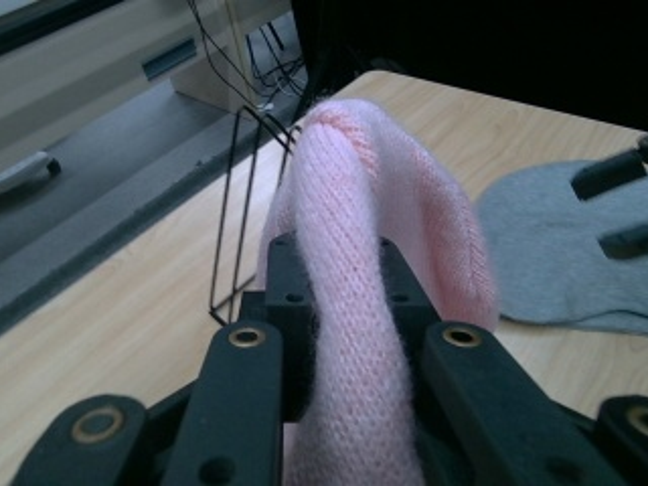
[request] Estimate, in the real 3D scene, the distance from the spot at [51, 163] to the spot at [294, 395]. Round it. Don't use digits.
[reply] Six feet.
[request] I'd like the distance from the camera to the spot at [614, 369]. Round it. Don't use digits.
[reply] One foot.
[request] How far back from the lens is the spot at [51, 163]? Round it. Don't use digits.
[reply] Six feet.
[request] Tell me the distance from the viewpoint to the spot at [43, 49]. Round it. Don't use digits.
[reply] Four feet.
[request] Does the spot at [120, 92] lie beyond 8 feet of the camera? Answer yes or no.
[reply] No.
[request] Quick check: how far is the spot at [43, 49] from the spot at [49, 177]? Round it. Don't use digits.
[reply] Two feet.
[request] What's the depth to the spot at [94, 84]? Round it. Don't use digits.
[reply] Four feet.
[request] Measured from the camera, is the spot at [49, 177] farther than the spot at [294, 395]? Answer yes or no.
[reply] Yes.
